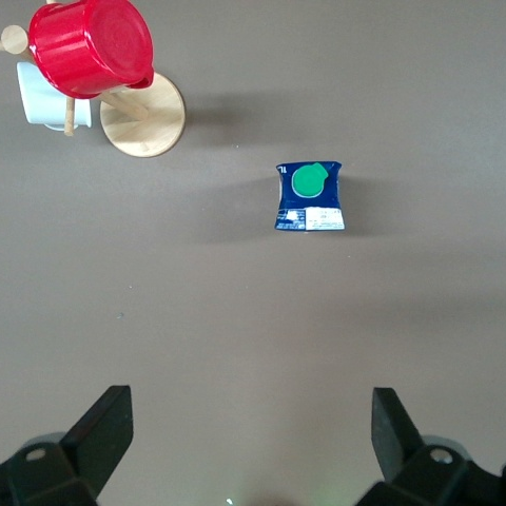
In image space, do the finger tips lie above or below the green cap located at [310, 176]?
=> Below.
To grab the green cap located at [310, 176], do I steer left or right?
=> Right.
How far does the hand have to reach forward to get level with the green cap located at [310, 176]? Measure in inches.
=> Approx. 10.4in.
